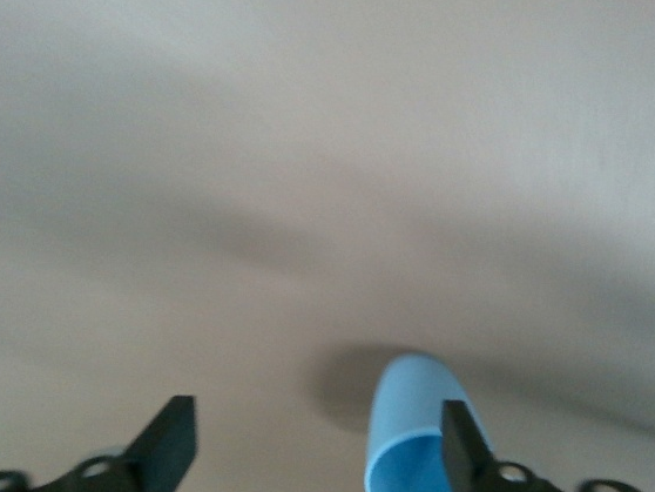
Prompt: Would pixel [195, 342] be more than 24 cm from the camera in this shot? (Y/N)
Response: Y

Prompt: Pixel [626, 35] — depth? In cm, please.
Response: 27.5 cm or so.

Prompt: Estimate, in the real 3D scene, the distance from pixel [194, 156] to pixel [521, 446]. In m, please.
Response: 0.339 m

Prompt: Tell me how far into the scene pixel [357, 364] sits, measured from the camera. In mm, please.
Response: Close to 351 mm.

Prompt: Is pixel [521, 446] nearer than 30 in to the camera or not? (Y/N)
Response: Y

